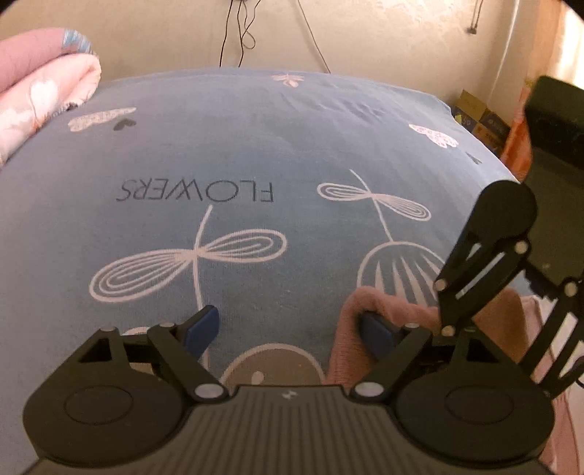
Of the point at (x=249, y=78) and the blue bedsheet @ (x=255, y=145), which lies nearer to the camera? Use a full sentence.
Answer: Looking at the point at (x=249, y=78) and the blue bedsheet @ (x=255, y=145), the camera sits closer to the blue bedsheet @ (x=255, y=145).
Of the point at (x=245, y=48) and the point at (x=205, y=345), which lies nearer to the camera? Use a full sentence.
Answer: Looking at the point at (x=245, y=48) and the point at (x=205, y=345), the camera sits closer to the point at (x=205, y=345).
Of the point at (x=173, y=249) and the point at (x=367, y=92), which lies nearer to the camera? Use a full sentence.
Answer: Looking at the point at (x=173, y=249) and the point at (x=367, y=92), the camera sits closer to the point at (x=173, y=249).
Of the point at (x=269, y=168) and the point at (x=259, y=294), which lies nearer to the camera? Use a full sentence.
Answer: Looking at the point at (x=269, y=168) and the point at (x=259, y=294), the camera sits closer to the point at (x=259, y=294).
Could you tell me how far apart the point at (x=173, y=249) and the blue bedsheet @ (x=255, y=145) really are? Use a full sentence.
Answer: A string stretched from the point at (x=173, y=249) to the blue bedsheet @ (x=255, y=145) would measure 0.158 m.
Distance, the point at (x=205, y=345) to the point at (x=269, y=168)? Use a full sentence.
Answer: distance from the point at (x=205, y=345) to the point at (x=269, y=168) is roughly 0.182 m
